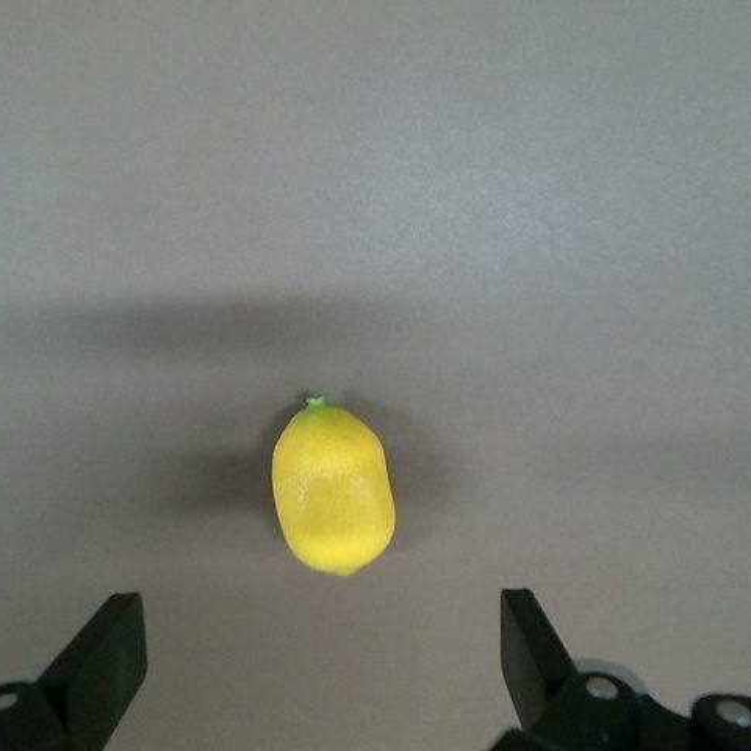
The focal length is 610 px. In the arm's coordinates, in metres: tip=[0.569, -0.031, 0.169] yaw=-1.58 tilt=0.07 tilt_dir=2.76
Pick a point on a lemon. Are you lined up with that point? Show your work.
Lemon: at (330, 488)
Where the gripper would land: (345, 453)
Offset right in the image ≈ -0.006 m
Offset up in the image ≈ -0.015 m
Image right, in the arm's axes = (cos(yaw), sin(yaw)) = (cos(-1.58), sin(-1.58)) = (-0.009, -1.000)
Image up, in the arm's axes = (-sin(yaw), cos(yaw)) = (1.000, -0.009)
Move = offset right × image right + offset up × image up = -0.006 × (-0.009, -1.000) + (-0.015) × (1.000, -0.009) = (-0.015, 0.006) m
Goal = tip + move = (0.569, -0.031) + (-0.015, 0.006) = (0.554, -0.025) m
Distance to move = √((-0.015)² + 0.006²) = 0.016 m
Lined up (within 0.02 m)? 0.016 < 0.02, so yes
